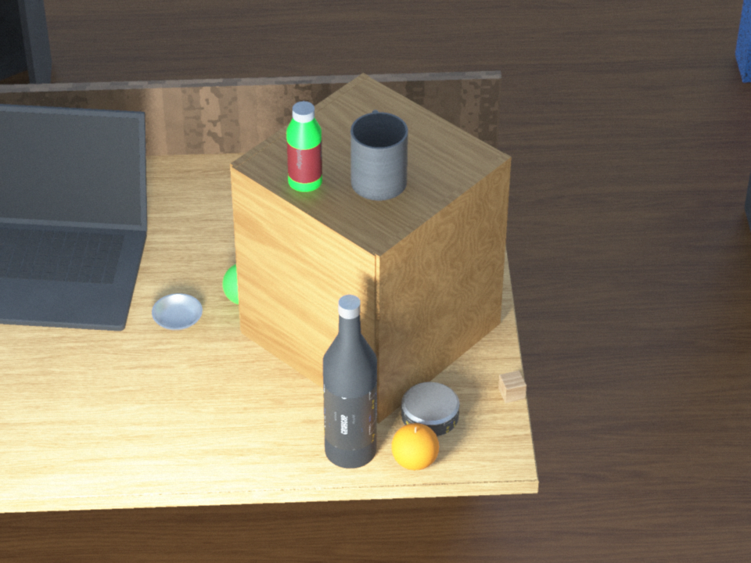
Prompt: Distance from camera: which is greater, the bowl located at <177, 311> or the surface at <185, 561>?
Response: The surface at <185, 561>

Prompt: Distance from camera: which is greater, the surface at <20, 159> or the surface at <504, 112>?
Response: The surface at <504, 112>

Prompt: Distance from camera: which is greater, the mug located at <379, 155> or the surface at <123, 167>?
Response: The surface at <123, 167>

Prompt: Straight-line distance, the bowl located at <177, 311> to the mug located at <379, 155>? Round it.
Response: 2 feet

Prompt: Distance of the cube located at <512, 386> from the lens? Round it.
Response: 10 feet

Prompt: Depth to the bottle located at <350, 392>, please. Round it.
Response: 9 feet

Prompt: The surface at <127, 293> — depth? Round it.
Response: 10 feet

